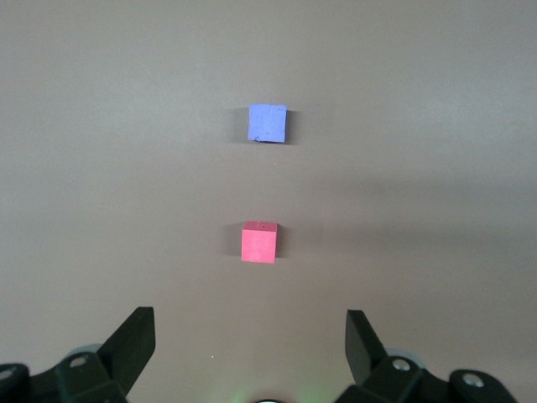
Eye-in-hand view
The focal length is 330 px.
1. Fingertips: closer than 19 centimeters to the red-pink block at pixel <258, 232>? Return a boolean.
false
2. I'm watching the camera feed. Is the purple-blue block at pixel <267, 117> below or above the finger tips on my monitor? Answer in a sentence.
The purple-blue block at pixel <267, 117> appears above the finger tips in the picture.
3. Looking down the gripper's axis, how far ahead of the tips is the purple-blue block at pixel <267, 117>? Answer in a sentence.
The approach-axis offset between the TCP and the purple-blue block at pixel <267, 117> is 0.387 meters.
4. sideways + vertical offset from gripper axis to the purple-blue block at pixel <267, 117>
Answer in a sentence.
The alignment correction needed for the purple-blue block at pixel <267, 117> in the tool frame is 0.003 meters right and 0.172 meters up.
